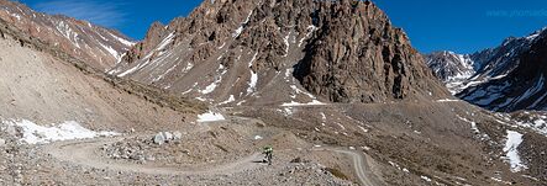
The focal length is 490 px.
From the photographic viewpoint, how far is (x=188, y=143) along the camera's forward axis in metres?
51.4

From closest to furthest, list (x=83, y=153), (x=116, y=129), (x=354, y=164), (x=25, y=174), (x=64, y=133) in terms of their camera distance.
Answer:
(x=25, y=174) → (x=83, y=153) → (x=64, y=133) → (x=116, y=129) → (x=354, y=164)

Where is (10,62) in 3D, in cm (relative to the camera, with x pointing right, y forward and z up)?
(-3155, 6120, 374)

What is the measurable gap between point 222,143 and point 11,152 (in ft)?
107

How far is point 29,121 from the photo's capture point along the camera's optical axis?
50.9 metres

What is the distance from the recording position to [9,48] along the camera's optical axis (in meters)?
63.5

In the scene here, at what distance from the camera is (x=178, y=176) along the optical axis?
37104 mm

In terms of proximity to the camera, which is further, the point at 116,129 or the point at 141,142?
the point at 116,129

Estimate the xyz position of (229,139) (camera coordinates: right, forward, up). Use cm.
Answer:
(-584, 6556, -621)

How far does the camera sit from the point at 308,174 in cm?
4381

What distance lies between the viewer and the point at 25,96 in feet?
186

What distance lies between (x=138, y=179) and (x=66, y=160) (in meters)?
6.26

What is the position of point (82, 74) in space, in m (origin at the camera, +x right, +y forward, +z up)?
(-29.00, 76.61, 2.84)

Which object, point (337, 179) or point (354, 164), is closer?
point (337, 179)

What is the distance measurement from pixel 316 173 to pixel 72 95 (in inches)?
1465

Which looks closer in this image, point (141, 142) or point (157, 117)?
point (141, 142)

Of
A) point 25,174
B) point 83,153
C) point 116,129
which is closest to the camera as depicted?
point 25,174

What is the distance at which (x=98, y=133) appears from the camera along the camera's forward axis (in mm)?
56822

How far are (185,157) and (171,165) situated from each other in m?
4.60

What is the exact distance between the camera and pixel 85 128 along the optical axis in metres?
57.7

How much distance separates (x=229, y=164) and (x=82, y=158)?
14758mm

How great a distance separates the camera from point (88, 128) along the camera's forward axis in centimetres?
5815

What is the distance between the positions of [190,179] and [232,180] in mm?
3672
